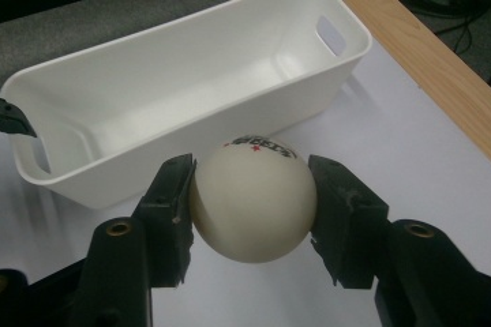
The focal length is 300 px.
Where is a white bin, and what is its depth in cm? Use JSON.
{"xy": [225, 74], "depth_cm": 32.6}
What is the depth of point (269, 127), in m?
0.277
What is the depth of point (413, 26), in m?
0.393
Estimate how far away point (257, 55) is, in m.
0.328
